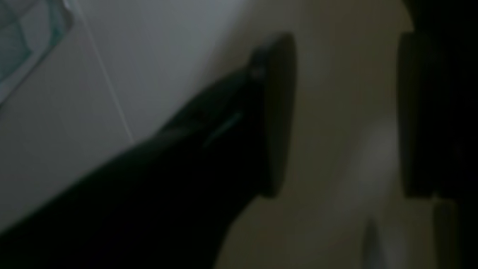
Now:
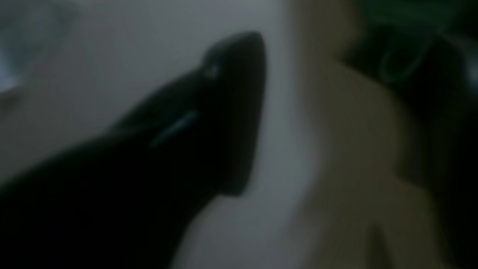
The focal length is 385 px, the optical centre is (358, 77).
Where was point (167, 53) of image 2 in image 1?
[169, 70]
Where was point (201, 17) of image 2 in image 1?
[209, 34]
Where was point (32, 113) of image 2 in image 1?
[18, 125]
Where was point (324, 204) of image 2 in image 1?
[333, 248]
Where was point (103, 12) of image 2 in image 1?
[103, 22]
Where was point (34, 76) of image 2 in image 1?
[22, 85]
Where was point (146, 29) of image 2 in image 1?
[148, 43]
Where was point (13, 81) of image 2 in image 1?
out of view
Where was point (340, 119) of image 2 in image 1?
[356, 156]
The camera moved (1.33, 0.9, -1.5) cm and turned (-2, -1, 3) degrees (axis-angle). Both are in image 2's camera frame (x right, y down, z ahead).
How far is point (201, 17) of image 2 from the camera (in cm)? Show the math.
Match in image 1: (209, 34)
Lens distortion: small
Without the rotation = (209, 34) rotated by (2, 1, -3) degrees = (214, 28)
Shift in x = 214 − 201 = 13 px
Pixels from centre = 214 − 358 = -144 px
Depth = (focal length × move right − pixels from centre × move ahead) ÷ shift = (385 × 1.33 − (-144) × (-1.5)) ÷ 13 = (512.05 − 216) ÷ 13 = 296.05 ÷ 13 = 22.8 cm
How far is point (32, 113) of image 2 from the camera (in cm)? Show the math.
Match in image 1: (18, 125)
Lens distortion: too large to triangulate
Depth by eye ≈ 28.6 cm
